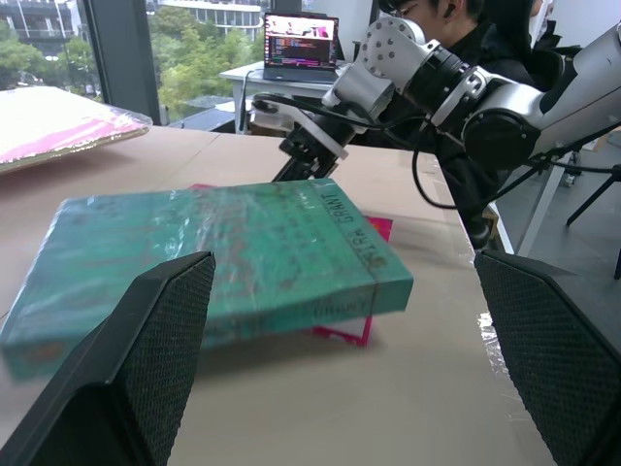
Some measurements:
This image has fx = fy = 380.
Along the viewing direction, how far away is pixel (326, 236)? I need it in metres. Format: JSON
=> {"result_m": 0.277}
Along the viewing direction, how far away is pixel (574, 277)? I need it in metres. Format: JSON
=> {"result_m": 0.073}
Along the viewing direction, how far away is pixel (387, 29)? I need it in metres. Format: JSON
=> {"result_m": 0.346}
Along the viewing direction, how far away is pixel (35, 307)? I need it in metres. Format: JSON
=> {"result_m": 0.204}
Along the viewing direction, how far away is pixel (549, 107)? I need it in metres. Format: JSON
=> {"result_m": 0.311}
Along the viewing direction, how far away is pixel (104, 174)? I need it in metres. Format: JSON
=> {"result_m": 0.526}
